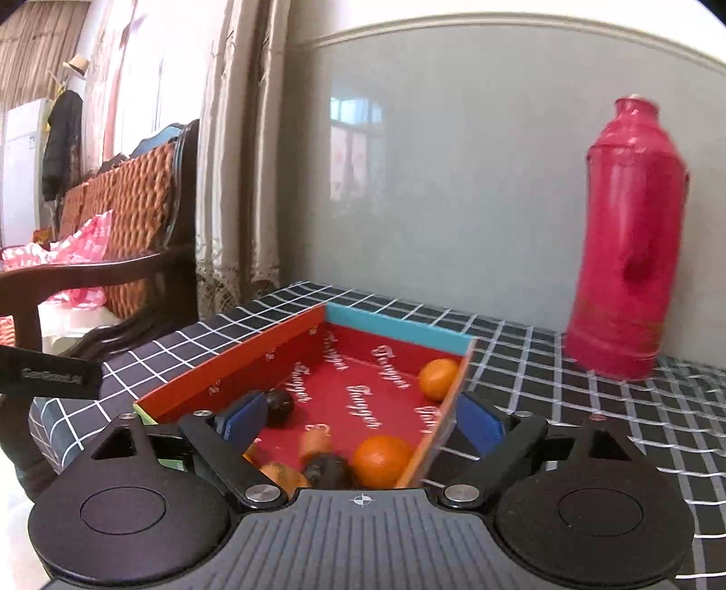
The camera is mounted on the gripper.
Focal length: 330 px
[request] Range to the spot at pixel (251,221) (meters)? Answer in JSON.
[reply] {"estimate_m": 0.623}
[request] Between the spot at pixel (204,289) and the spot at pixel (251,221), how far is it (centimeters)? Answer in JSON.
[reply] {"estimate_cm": 17.1}
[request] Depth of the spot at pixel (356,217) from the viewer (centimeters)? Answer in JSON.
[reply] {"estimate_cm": 61.3}
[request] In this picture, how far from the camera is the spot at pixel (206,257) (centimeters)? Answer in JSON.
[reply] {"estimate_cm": 61.8}
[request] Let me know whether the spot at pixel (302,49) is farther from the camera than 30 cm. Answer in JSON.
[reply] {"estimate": true}
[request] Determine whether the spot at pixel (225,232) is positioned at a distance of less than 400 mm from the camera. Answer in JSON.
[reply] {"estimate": false}
